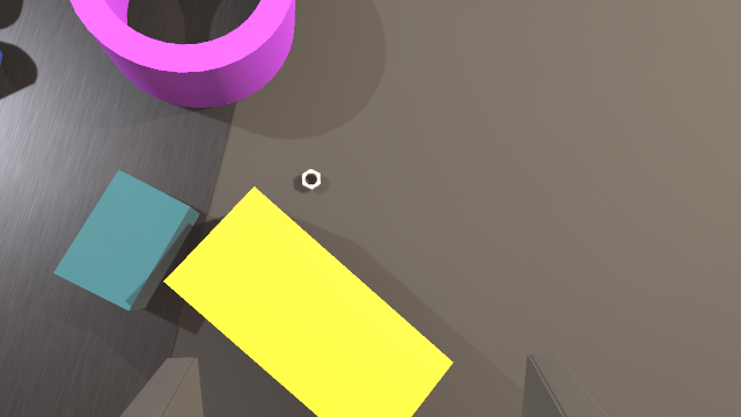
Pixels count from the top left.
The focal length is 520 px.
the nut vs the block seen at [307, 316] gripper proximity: the block
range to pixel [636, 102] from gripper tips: 27.6 centimeters
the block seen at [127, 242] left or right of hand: left
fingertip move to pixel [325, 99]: left 2.0 centimeters, up 5.8 centimeters, forward 18.6 centimeters
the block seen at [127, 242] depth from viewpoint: 23.8 centimeters
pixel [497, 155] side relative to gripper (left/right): right
